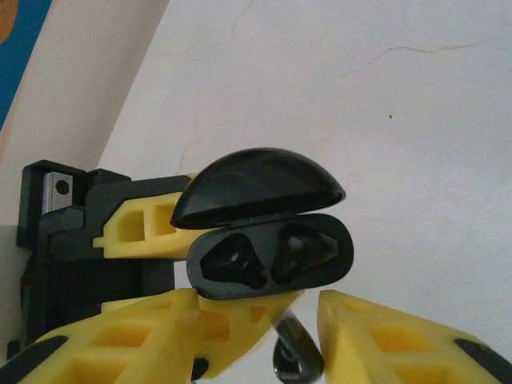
Q: For the fingertips to meet the charging case located at x=268, y=256, what sideways, vertical and forward/back shift is required (centimeters)?
A: 0.2 cm to the right; 1.7 cm up; 0.1 cm forward
